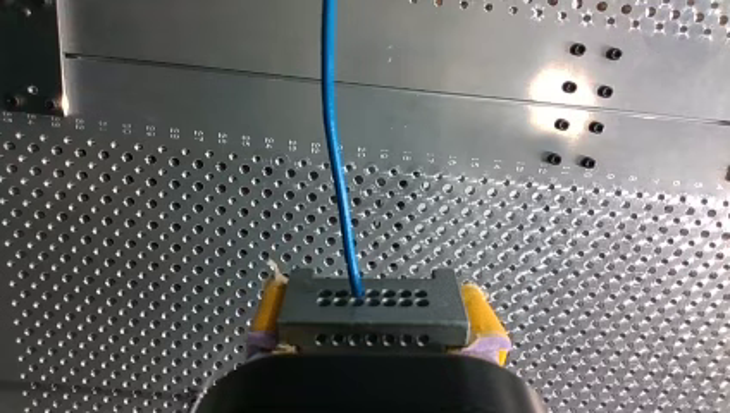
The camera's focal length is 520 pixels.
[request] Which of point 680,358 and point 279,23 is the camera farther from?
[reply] Point 680,358.
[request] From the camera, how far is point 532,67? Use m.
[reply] 0.428m.
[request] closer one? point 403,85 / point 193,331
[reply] Point 403,85.
